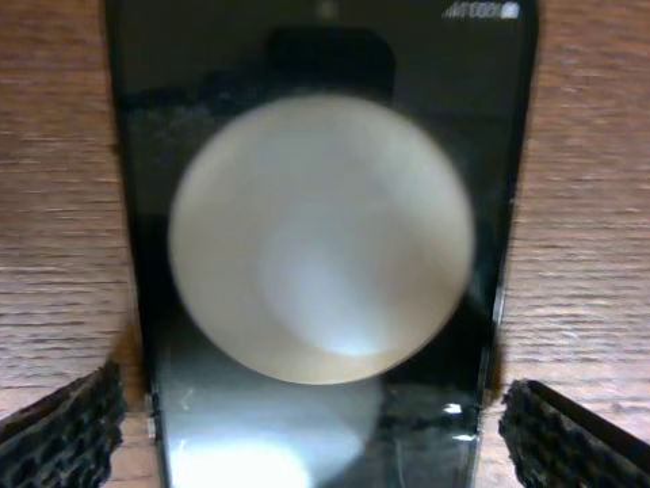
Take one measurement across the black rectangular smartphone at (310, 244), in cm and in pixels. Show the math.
True size ≈ 7.7 cm
Edge pixels: (132, 244), (507, 244)
Size in pixels = 507 - 132 = 375 px
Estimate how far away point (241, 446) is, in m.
0.10
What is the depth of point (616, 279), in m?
0.10
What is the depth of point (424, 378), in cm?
9.9
